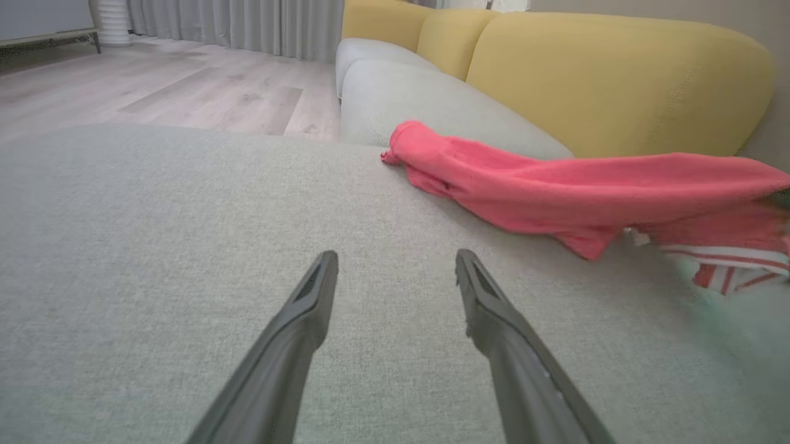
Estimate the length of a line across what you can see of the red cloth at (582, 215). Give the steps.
True size ≈ 8.4 cm
Endpoints: (578, 253), (589, 159)
Size in pixels = √((589 - 578)² + (253 - 159)²) = 95 px
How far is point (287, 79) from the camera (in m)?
2.258
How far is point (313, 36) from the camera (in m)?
3.079
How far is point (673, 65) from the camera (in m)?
0.588
